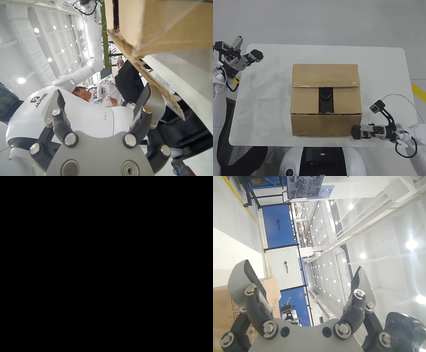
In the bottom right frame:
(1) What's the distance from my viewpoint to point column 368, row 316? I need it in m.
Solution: about 0.09 meters
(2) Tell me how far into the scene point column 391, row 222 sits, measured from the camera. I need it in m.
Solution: about 3.56 meters
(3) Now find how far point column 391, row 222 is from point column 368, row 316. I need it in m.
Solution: about 4.51 meters
